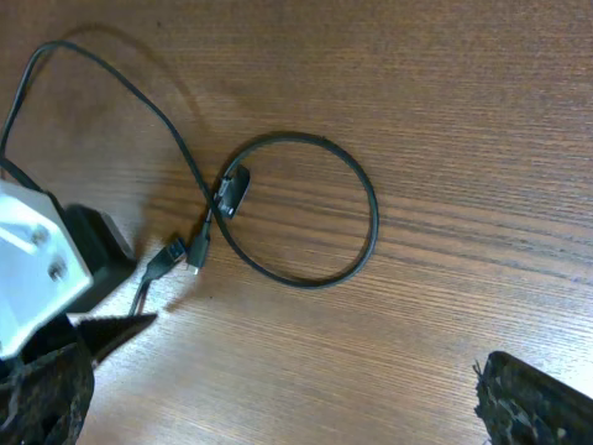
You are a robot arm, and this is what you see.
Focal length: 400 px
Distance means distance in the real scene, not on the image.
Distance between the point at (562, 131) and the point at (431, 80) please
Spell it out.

Three inches

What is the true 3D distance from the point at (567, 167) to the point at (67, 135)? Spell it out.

Thirteen inches

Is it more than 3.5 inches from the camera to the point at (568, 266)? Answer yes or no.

Yes

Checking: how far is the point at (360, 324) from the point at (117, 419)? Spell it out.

Ten inches

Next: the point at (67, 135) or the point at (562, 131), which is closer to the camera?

The point at (562, 131)

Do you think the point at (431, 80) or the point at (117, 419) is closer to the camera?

The point at (431, 80)

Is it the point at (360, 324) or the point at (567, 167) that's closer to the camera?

The point at (567, 167)

